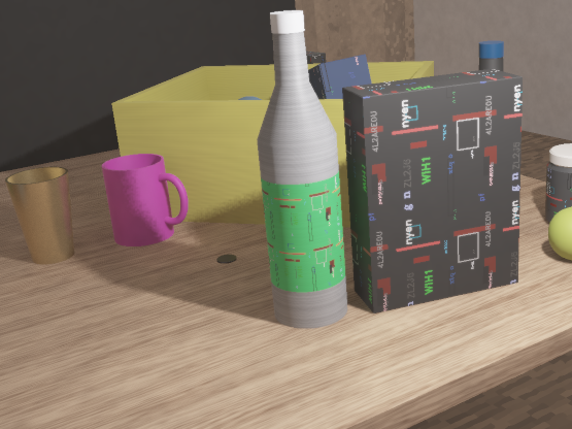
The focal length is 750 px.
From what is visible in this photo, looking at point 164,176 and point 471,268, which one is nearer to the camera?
point 471,268

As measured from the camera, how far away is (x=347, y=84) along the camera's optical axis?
98.2 cm

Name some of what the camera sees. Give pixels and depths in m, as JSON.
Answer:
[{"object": "bottle", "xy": [301, 189], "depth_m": 0.693}, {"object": "box", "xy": [433, 186], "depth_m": 0.729}, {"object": "cup", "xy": [43, 212], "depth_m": 0.934}]

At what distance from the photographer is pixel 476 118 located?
0.719 m

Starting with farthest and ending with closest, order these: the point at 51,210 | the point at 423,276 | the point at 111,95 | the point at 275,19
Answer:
the point at 111,95, the point at 51,210, the point at 423,276, the point at 275,19

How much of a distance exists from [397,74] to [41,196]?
0.579 m

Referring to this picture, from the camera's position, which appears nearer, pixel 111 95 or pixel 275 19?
pixel 275 19

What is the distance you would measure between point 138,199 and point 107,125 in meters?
0.588

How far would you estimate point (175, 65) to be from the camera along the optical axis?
1550 mm

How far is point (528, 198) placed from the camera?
3.403 ft

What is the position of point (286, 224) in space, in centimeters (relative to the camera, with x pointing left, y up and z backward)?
(0.0, -0.9, -70.8)

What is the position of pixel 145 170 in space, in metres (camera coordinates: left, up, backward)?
(0.178, 0.056, -0.966)

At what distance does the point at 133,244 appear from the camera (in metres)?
0.994

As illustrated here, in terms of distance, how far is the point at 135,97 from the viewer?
3.529ft

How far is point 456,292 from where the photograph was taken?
77.5 centimetres

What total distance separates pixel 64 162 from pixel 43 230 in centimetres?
52.3

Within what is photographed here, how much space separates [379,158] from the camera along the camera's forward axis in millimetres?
705

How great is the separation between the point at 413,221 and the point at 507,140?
12.4cm
